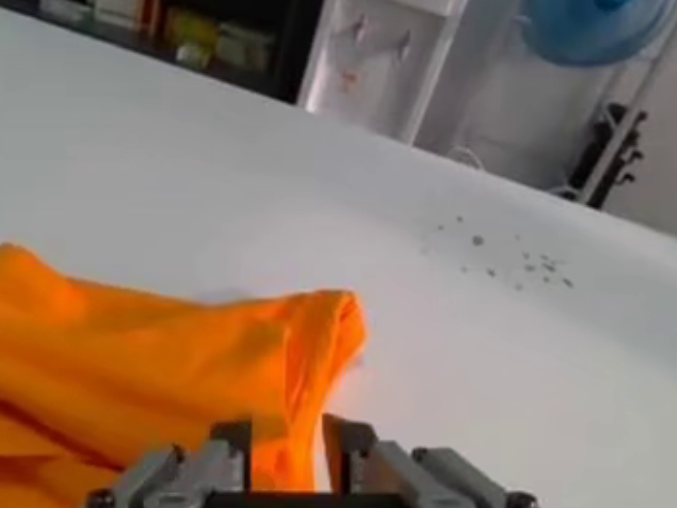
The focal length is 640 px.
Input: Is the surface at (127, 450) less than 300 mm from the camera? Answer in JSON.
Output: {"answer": true}
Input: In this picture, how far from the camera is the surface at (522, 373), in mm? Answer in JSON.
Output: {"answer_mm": 373}
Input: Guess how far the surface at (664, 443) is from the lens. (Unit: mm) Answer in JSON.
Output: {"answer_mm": 360}
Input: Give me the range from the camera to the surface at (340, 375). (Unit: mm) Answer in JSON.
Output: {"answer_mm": 320}
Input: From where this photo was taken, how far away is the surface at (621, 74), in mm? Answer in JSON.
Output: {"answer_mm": 1778}
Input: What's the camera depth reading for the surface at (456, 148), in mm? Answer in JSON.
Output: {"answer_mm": 1937}
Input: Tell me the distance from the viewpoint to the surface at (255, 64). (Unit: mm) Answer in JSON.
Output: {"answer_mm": 1798}
